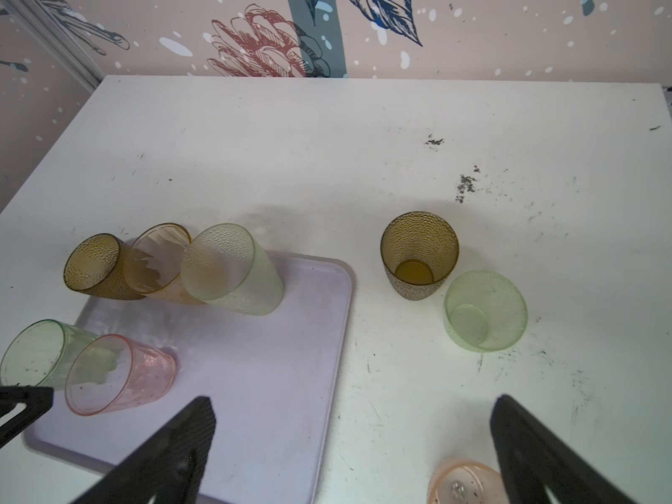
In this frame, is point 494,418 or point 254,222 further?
point 254,222

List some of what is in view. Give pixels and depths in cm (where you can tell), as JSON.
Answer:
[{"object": "table", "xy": [387, 130], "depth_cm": 47.2}, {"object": "brown glass", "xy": [418, 255]}]

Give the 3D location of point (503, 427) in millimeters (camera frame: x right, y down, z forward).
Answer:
(52, 51, 85)

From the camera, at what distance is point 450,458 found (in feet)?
0.94

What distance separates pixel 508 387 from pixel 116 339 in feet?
1.42

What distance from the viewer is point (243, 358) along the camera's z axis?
0.37 metres

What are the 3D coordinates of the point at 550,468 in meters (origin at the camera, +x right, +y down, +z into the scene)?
(0.051, 0.048, 0.065)

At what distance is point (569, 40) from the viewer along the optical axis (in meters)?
0.41

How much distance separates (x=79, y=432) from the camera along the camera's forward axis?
37.2cm

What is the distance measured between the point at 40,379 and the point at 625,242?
2.393 feet

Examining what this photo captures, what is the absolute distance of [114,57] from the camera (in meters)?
0.67

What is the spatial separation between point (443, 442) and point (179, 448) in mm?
296

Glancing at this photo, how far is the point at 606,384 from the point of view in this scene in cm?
28.1

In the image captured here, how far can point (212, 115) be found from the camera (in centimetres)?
57.1

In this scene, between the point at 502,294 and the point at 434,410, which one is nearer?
the point at 502,294

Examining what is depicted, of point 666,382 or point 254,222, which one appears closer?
point 666,382

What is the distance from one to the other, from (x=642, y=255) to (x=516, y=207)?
0.15 metres

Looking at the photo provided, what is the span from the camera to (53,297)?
0.47m
